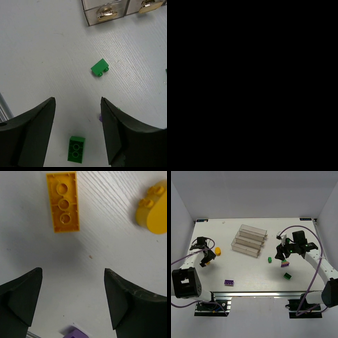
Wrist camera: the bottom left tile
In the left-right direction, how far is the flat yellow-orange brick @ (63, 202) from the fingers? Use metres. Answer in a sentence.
Relative to the jaws, the side-to-side position of the flat yellow-orange brick @ (63, 202) is 0.011 metres left.
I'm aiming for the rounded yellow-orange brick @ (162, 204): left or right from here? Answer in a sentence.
Aligning the TCP with the rounded yellow-orange brick @ (162, 204) requires a shift to the right.
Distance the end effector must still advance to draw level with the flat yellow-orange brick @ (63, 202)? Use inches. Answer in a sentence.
Along where the gripper points, the separation between its tips and the flat yellow-orange brick @ (63, 202) is 2.5 inches.
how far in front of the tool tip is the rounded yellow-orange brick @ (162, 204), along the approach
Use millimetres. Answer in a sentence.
Depth-wise, along the approach, the rounded yellow-orange brick @ (162, 204) lies in front of the fingers by 57 millimetres.
